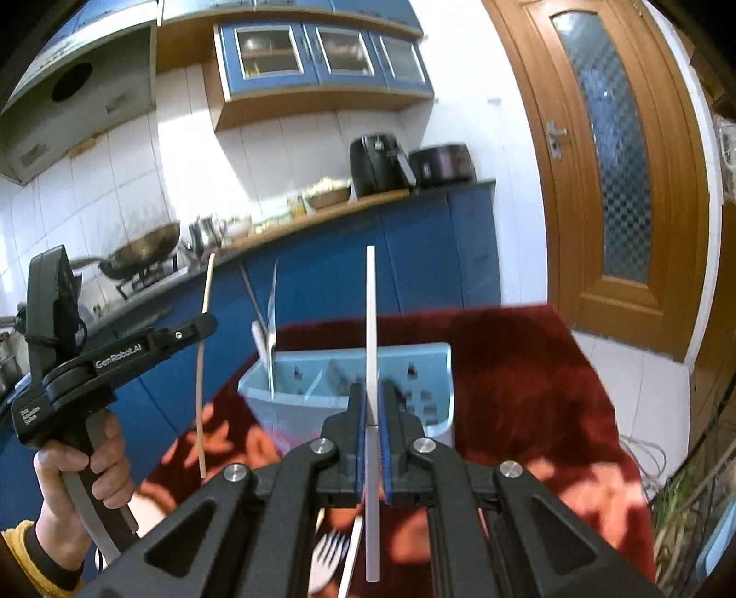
What distance separates the surface at (x=483, y=233) from the white fork at (x=327, y=554)? Answer in mm.
1389

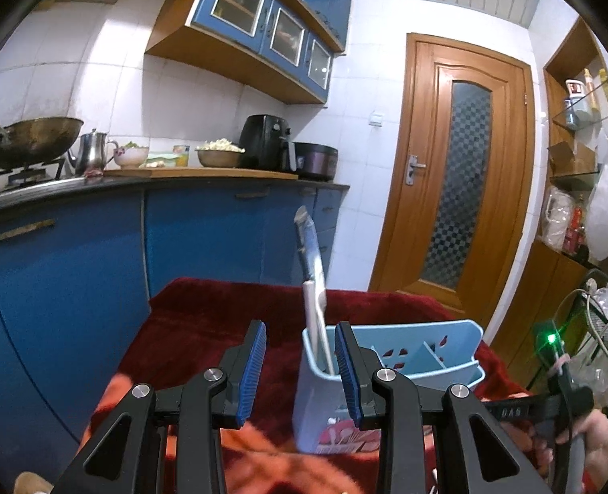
What distance separates the wooden door at (x=461, y=181) from the flat metal knife at (x=310, y=254)? Answer in mm.
1369

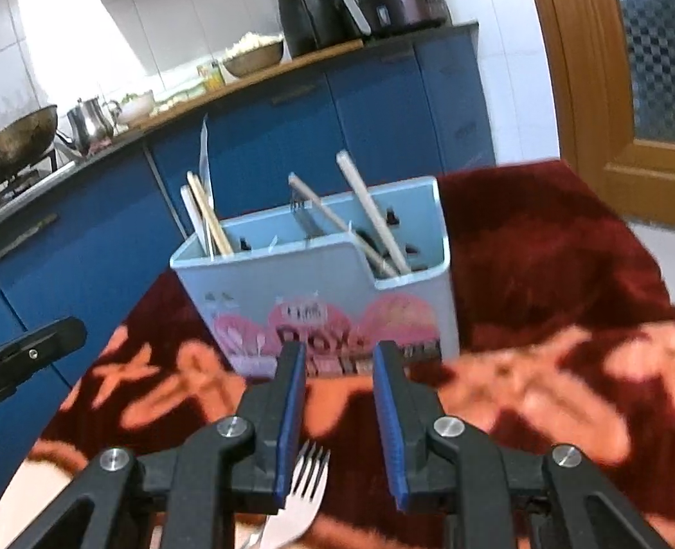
What distance separates the surface at (x=523, y=112) from the surface at (x=643, y=92)? Answer in mm.
489

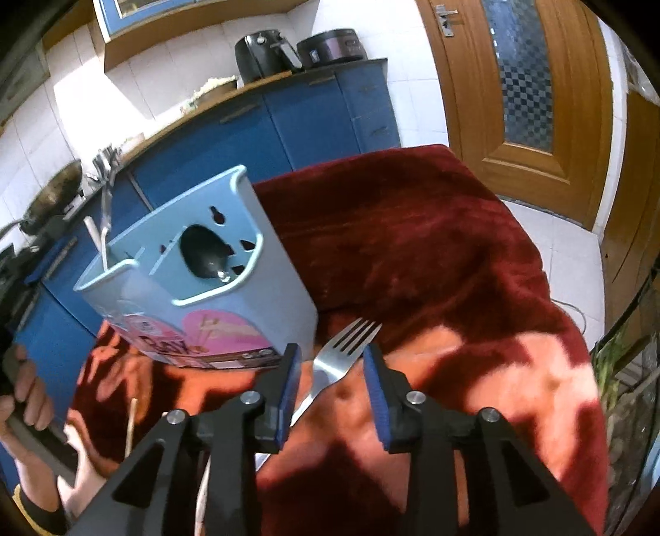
What distance separates the holder at (x=231, y=305) from the steel fork at (x=342, y=354)? Answer in mm.
73

